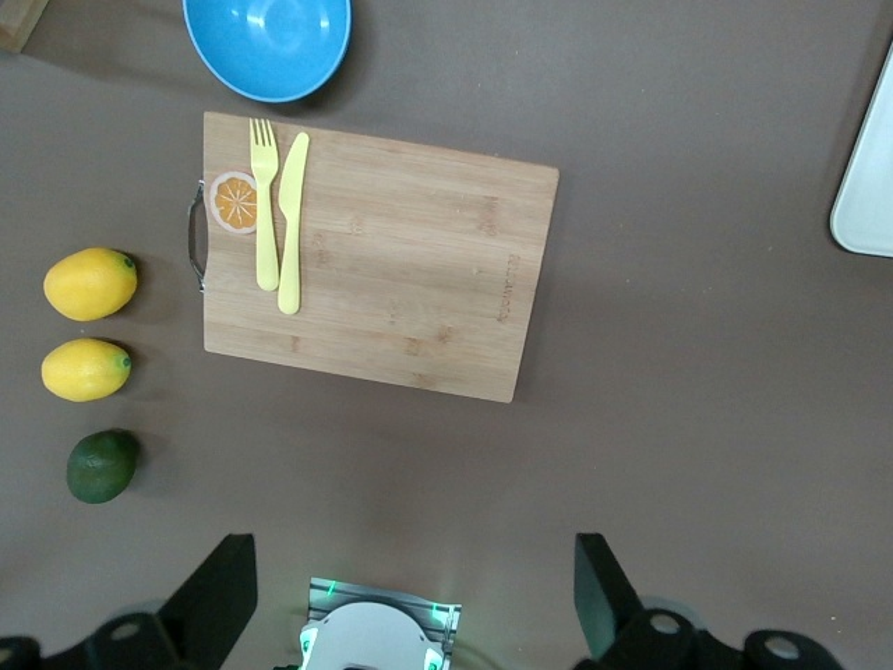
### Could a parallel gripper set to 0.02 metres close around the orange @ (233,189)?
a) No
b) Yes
a

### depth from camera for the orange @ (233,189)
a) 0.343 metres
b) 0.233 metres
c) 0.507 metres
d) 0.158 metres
c

